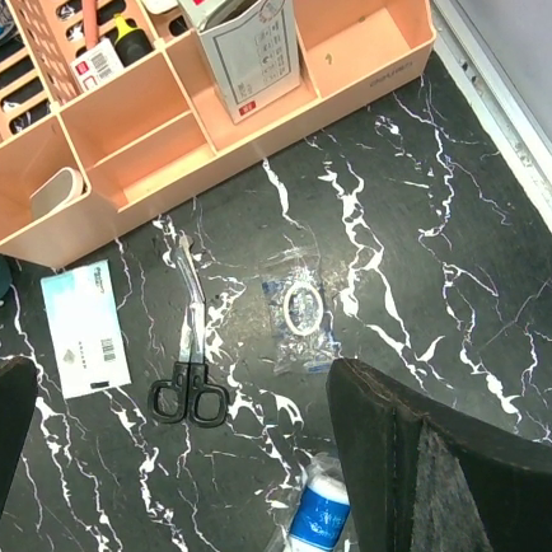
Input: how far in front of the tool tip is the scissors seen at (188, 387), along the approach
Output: About 116 millimetres
